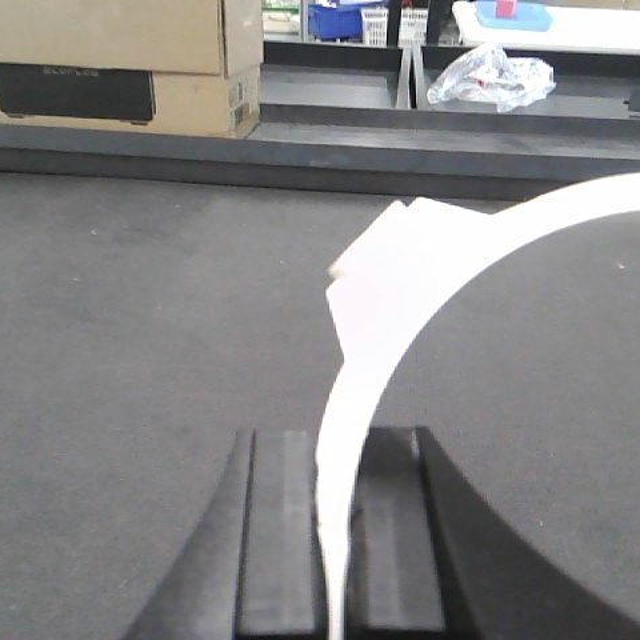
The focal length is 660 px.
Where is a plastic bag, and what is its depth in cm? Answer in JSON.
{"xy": [483, 76], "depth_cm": 167.4}
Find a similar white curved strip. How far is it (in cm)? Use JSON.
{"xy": [450, 250], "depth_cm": 12.3}
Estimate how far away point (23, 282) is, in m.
0.792
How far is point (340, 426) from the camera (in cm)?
10.3
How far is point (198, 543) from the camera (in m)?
0.084
